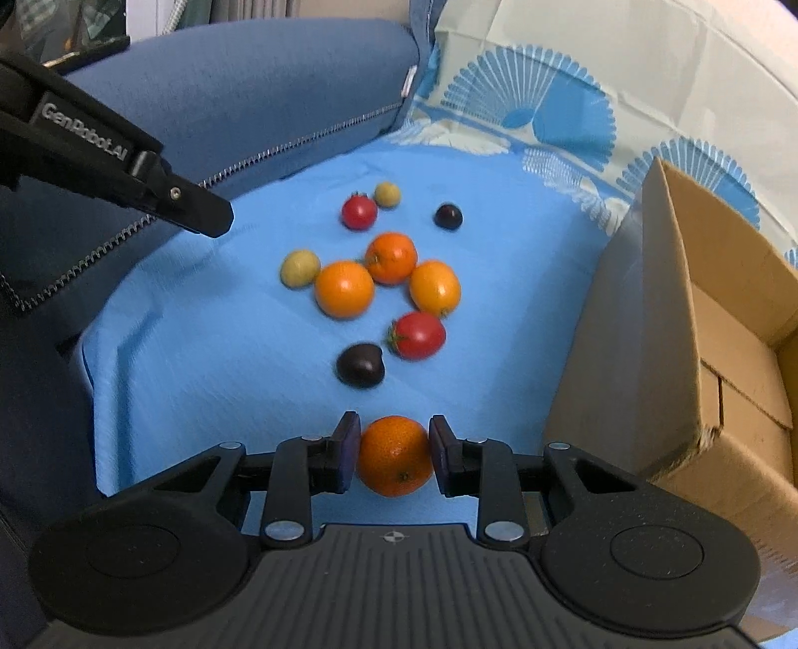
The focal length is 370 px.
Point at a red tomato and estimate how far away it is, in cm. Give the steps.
Position in the image: (418, 336)
Edges: (392, 348), (441, 323)
Apparent span = √((441 − 392)² + (348 − 323)²) = 55 px
Real span ≈ 3.4 cm
Depth = focal length × real span / apparent span = 370 × 3.4 / 55 = 22.9 cm
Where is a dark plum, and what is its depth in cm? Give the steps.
Position in the image: (360, 366)
Edges: (335, 365), (384, 365)
Apparent span = 384 − 335 = 49 px
Real span ≈ 2.8 cm
Depth = focal length × real span / apparent span = 370 × 2.8 / 49 = 21.1 cm
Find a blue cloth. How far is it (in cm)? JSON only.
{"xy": [200, 350], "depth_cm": 20.9}
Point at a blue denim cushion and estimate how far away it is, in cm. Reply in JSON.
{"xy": [240, 90], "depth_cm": 24.9}
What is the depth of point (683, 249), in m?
0.137
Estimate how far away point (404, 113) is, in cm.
52.9
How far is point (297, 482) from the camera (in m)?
0.075
